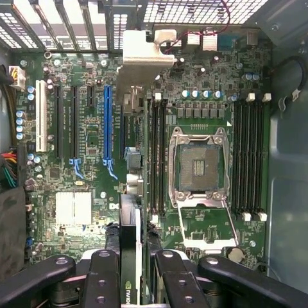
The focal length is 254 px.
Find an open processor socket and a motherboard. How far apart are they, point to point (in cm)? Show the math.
Open processor socket: at (196, 166), depth ≈ 32.0 cm
Motherboard: at (88, 192), depth ≈ 32.0 cm
Difference in the image plane ≈ 14.1 cm
Depth difference = 32.0 − 32.0 = 0.0 cm
Total distance = √(difference in the image plane² + depth difference²) = √(14.1² + 0.0²) = 14.1 cm
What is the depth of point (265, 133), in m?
0.32
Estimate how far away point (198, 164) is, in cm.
32.0
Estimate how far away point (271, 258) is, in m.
0.32
